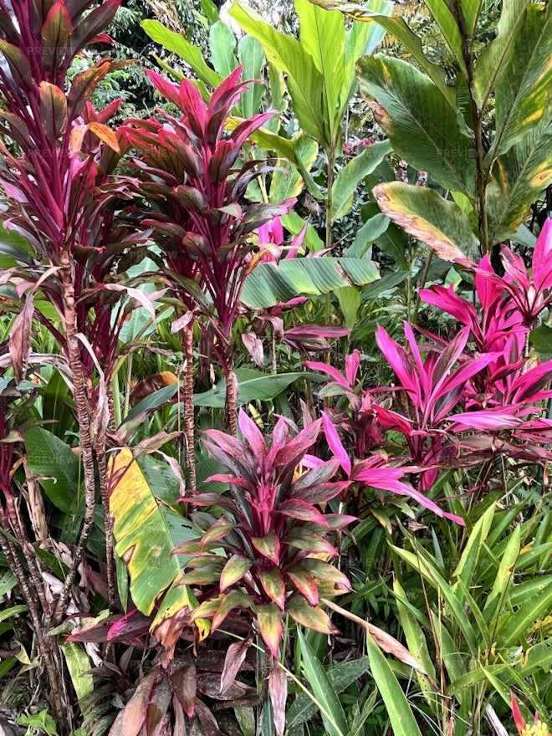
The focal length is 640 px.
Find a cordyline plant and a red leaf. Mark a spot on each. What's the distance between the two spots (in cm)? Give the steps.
Cordyline plant: at (201, 211), depth: about 177.5 cm
Red leaf: at (21, 339), depth: about 153.5 cm
Offset across the image: about 54.9 cm
Depth offset = 177.5 - 153.5 = 24.0 cm
Total distance = sqrt(offset across the image^2 + depth offset^2) = sqrt(54.9^2 + 24.0^2) = 59.9 cm
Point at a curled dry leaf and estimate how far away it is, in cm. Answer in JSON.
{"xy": [381, 639], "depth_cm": 162.7}
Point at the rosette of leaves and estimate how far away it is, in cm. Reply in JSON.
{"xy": [267, 533], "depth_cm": 160.5}
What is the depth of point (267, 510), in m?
1.586
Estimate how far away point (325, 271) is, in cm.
256.2
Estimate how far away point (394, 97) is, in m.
2.531
